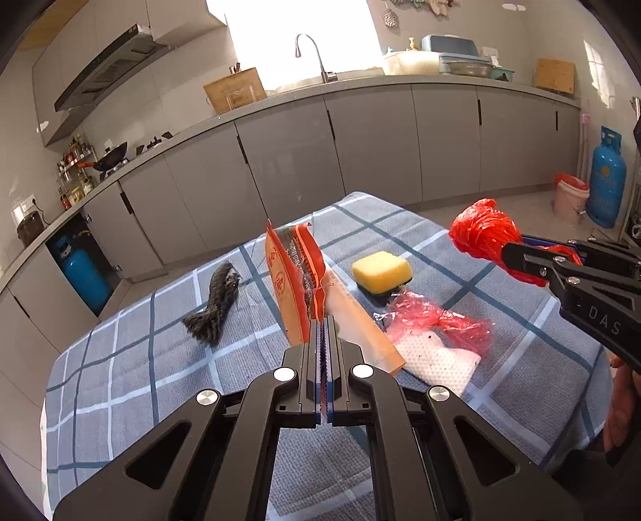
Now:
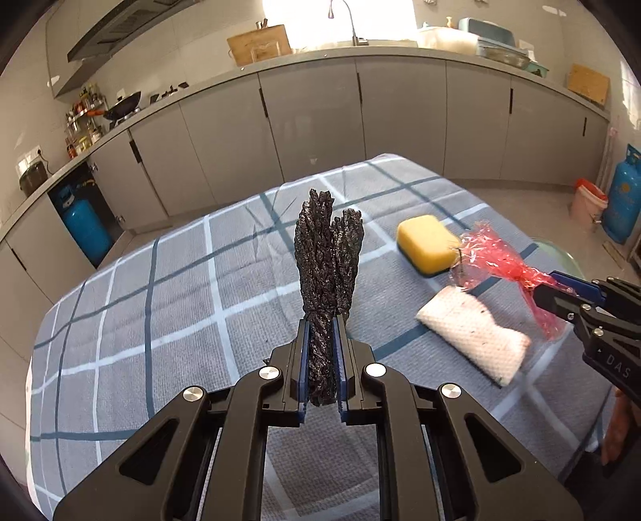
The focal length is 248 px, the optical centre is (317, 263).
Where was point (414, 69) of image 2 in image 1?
[381, 98]
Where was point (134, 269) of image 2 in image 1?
[136, 321]
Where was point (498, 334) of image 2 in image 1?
[444, 355]
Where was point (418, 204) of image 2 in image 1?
[379, 242]
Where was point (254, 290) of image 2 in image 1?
[237, 335]
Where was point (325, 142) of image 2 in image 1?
[305, 182]
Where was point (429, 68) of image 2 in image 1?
[396, 95]
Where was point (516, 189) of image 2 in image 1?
[497, 198]
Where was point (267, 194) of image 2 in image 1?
[245, 247]
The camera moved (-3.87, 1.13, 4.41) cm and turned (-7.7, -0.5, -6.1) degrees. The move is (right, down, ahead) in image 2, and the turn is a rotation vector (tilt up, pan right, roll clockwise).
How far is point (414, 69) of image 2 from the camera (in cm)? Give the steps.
In image 1: (381, 98)
Lens distortion: too large to triangulate
Estimated depth: about 76.9 cm
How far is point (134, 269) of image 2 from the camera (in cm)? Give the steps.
In image 1: (136, 321)
Lens distortion: too large to triangulate
Estimated depth: about 32.8 cm
